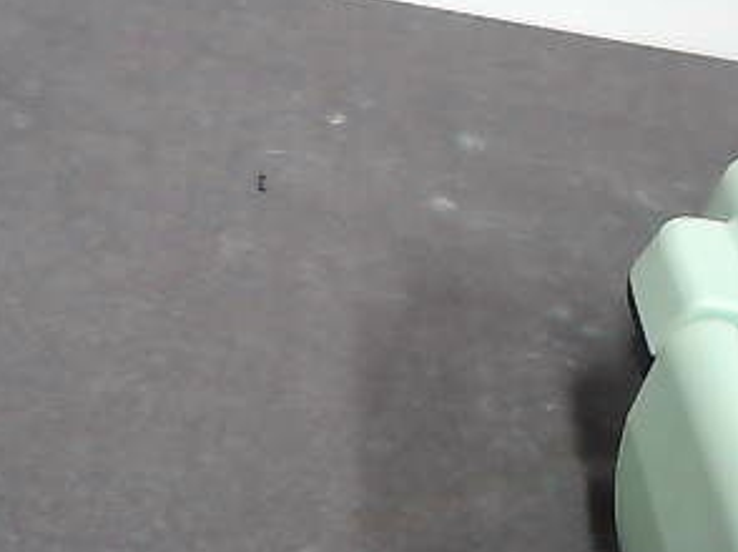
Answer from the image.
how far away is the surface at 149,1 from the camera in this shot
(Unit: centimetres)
63.3 centimeters
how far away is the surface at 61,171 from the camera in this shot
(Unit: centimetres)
44.2 centimeters
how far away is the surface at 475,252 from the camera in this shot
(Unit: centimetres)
44.8 centimeters
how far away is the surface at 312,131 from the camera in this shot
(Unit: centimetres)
51.9 centimeters
